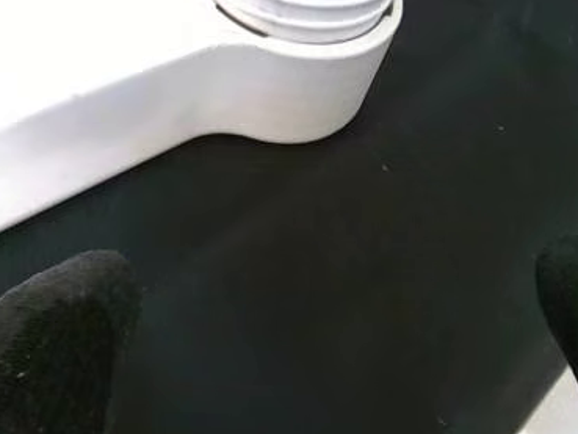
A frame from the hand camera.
**In terms of distance to the camera, which is greater: the surface at column 296, row 83 or the surface at column 497, row 187?**
The surface at column 497, row 187.

**distance camera the surface at column 431, row 80**
~24.6 cm.

**Let me know the depth of the surface at column 379, row 124.**
~23.0 cm.

